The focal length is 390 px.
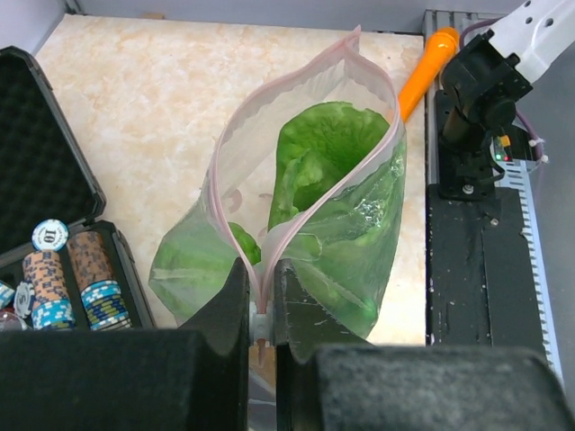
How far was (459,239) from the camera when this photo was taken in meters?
0.490

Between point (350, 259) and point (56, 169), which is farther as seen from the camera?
point (56, 169)

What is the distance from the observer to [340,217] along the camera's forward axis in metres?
0.163

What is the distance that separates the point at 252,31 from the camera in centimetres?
72.0

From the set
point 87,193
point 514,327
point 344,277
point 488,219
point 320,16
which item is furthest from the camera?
point 320,16

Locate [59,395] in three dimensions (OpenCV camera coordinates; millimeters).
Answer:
(-18, 15, 30)

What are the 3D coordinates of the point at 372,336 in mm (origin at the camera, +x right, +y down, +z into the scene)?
(93, 134, 436)

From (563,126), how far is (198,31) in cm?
62.5

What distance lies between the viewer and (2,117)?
432 millimetres

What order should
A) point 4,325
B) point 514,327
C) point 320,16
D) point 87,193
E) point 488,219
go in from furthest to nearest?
point 320,16 → point 488,219 → point 87,193 → point 514,327 → point 4,325

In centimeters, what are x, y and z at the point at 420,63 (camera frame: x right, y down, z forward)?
(20.6, -23.7, 61.4)

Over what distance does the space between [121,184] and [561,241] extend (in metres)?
0.579

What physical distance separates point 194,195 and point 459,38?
51.9 cm

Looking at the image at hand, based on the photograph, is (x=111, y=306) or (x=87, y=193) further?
(x=87, y=193)

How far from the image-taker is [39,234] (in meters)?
0.436

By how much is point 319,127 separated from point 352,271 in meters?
0.079

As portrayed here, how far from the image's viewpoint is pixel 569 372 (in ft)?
1.351

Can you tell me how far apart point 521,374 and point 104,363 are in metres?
0.035

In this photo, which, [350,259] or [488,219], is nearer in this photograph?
[350,259]

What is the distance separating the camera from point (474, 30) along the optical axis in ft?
2.256

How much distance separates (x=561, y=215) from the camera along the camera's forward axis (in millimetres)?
505

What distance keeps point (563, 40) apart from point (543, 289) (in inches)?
10.54

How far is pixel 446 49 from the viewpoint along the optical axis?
24.33 inches
